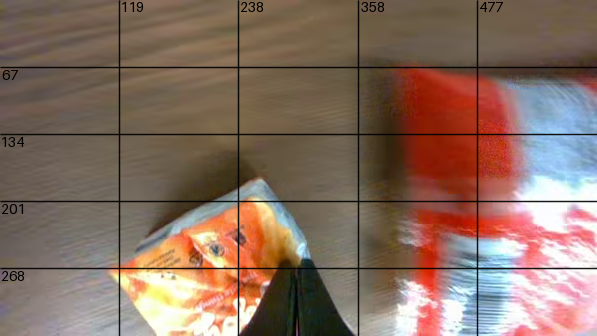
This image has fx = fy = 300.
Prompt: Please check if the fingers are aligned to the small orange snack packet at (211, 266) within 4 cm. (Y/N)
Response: Y

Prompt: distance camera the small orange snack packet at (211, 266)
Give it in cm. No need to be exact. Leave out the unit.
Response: 10

